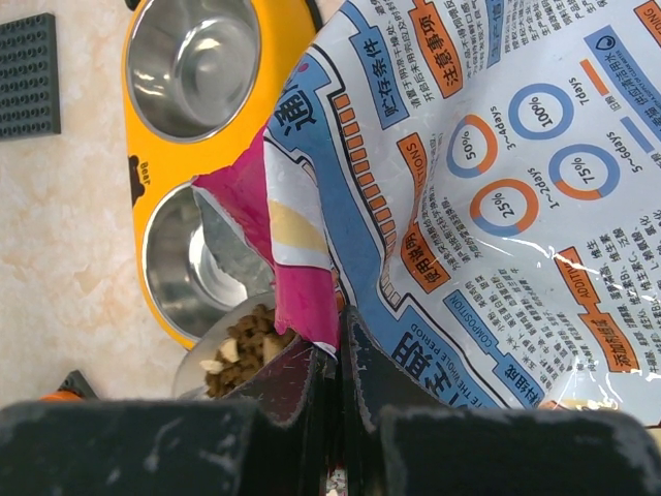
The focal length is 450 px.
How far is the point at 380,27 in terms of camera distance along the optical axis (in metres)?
0.135

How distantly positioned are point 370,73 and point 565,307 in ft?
0.427

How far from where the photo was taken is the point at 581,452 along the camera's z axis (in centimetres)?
3.1

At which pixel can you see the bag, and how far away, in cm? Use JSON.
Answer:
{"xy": [552, 187], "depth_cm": 19.3}

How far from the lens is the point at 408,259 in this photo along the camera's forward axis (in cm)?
18.0

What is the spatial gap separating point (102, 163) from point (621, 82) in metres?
0.470

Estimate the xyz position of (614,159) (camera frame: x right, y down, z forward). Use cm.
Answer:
(12.4, -3.9, 18.9)

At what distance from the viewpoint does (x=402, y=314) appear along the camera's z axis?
16.9 centimetres

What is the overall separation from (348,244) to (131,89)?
13.66 inches

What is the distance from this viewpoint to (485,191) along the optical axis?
0.638 ft

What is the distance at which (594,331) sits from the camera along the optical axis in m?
0.184

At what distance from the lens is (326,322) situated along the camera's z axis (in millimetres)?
109

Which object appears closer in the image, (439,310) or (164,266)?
(439,310)

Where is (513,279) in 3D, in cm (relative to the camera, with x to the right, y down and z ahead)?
(8.1, 1.4, 19.3)

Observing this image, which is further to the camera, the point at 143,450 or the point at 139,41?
the point at 139,41

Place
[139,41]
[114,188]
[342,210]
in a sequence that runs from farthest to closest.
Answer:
[114,188], [139,41], [342,210]

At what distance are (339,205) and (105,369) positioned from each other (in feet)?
1.522

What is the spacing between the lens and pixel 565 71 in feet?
0.626
